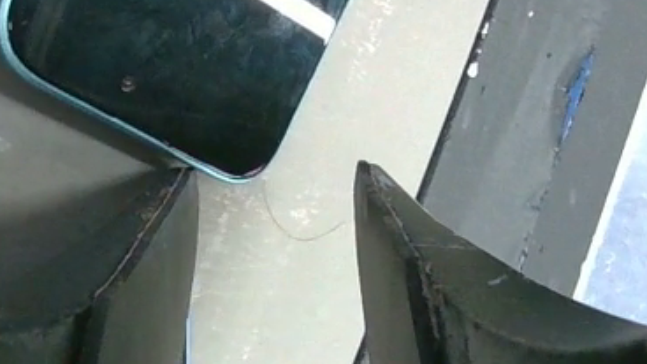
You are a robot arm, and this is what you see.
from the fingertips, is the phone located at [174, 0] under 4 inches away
Yes.
